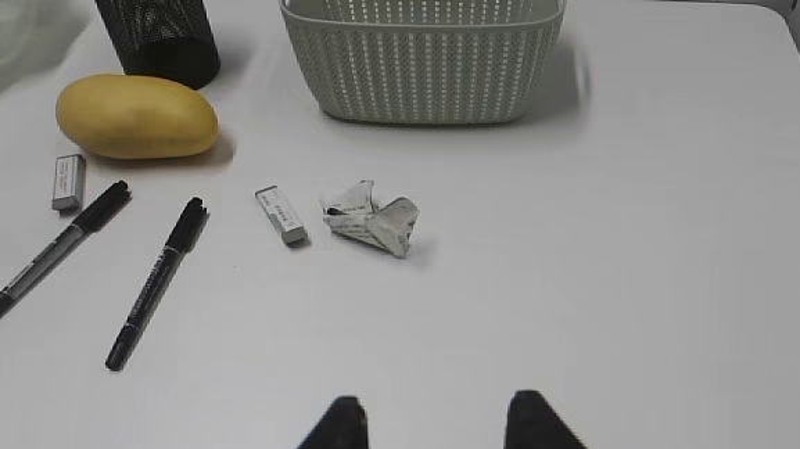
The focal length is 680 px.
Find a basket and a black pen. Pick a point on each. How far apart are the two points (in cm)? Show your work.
Basket: at (380, 61), depth ≈ 48.2 cm
Black pen: at (183, 236), depth ≈ 45.3 cm
Difference across the image ≈ 18.0 cm
Depth difference = 48.2 − 45.3 = 2.9 cm
Straight-line distance = √(difference across the image² + depth difference²) = √(18.0² + 2.9²) = 18.2 cm
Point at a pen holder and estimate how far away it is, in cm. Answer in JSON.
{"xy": [161, 38], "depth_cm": 53.6}
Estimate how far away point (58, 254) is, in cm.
44.7
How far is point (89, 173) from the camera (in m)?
0.501
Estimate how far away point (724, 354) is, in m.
0.405
